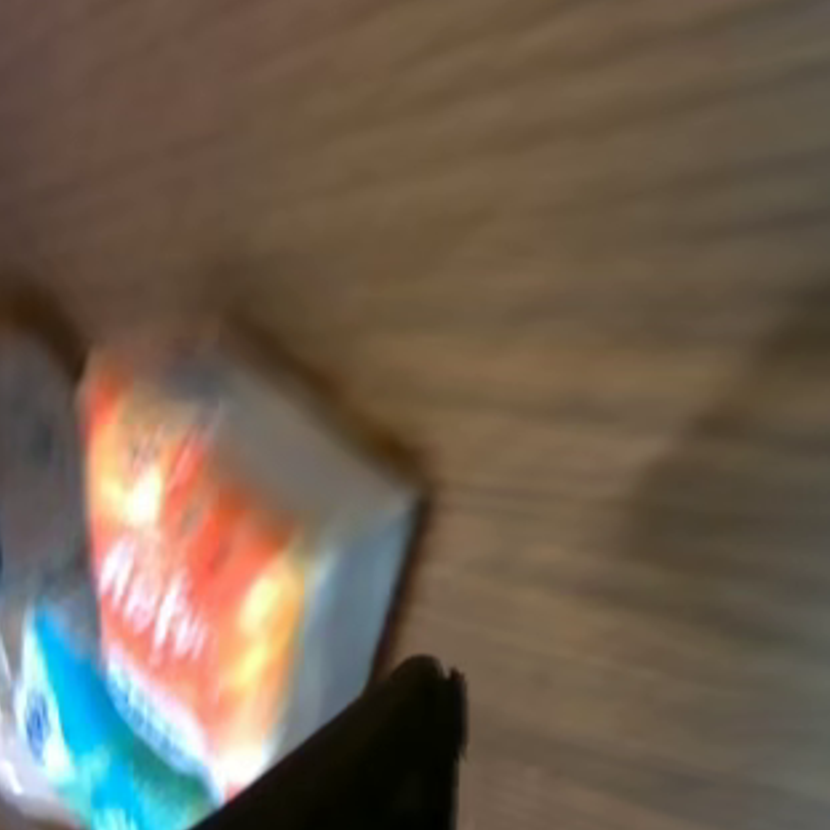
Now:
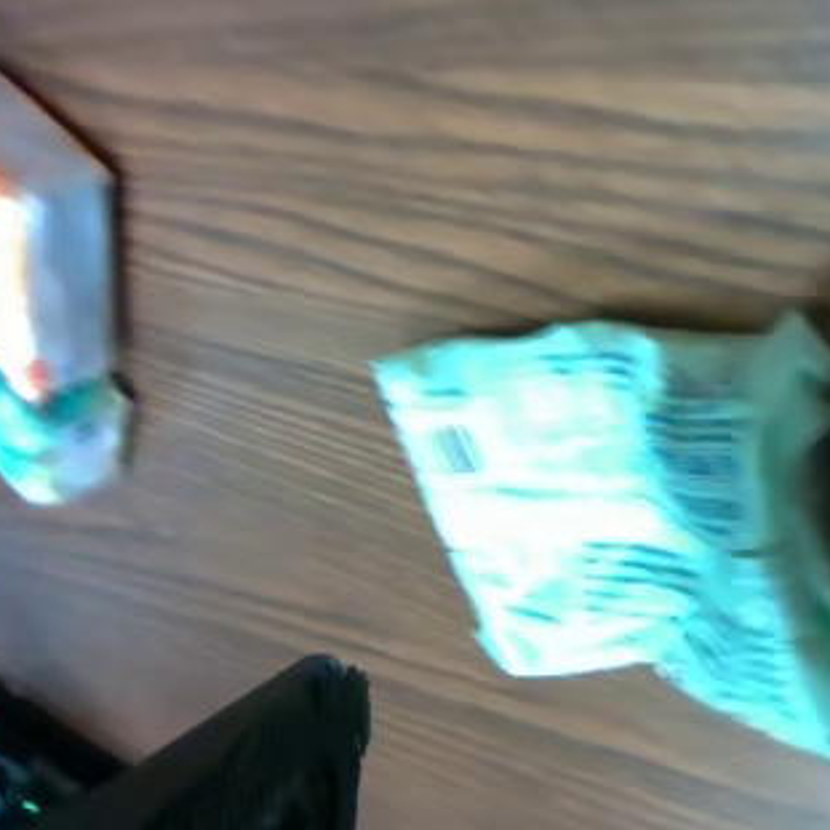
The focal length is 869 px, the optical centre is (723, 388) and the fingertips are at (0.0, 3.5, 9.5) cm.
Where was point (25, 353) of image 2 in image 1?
[245, 772]
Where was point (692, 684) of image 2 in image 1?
out of view
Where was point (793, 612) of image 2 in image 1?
out of view
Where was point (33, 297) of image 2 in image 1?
[285, 695]
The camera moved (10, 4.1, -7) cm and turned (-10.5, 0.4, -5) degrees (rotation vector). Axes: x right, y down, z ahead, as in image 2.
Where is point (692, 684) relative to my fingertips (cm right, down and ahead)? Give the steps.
Match in image 1: out of view, so can't triangulate
Depth ≈ 14.1 cm
Right of the camera = (x − centre x) × depth ÷ focal length = (692 − 723) × 14.1 ÷ 869 = -0.5 cm
Down from the camera = (y − centre y) × depth ÷ focal length = (684 − 388) × 14.1 ÷ 869 = 4.8 cm
Offset = (right, down, depth) − fingertips = (-0.5, 4.8, 14.1) − (0.0, 3.5, 9.5) = (-0.5, 1.3, 4.6) cm
Between the fingers? no
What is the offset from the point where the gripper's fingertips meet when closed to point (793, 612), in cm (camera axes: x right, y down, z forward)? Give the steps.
Match in image 1: out of view, so can't triangulate
Depth ≈ 12.0 cm
Right of the camera = (x − centre x) × depth ÷ focal length = (793 − 723) × 12.0 ÷ 869 = 1.0 cm
Down from the camera = (y − centre y) × depth ÷ focal length = (612 − 388) × 12.0 ÷ 869 = 3.1 cm
Offset = (right, down, depth) − fingertips = (1.0, 3.1, 12.0) − (0.0, 3.5, 9.5) = (1.0, -0.4, 2.5) cm
Between the fingers? no
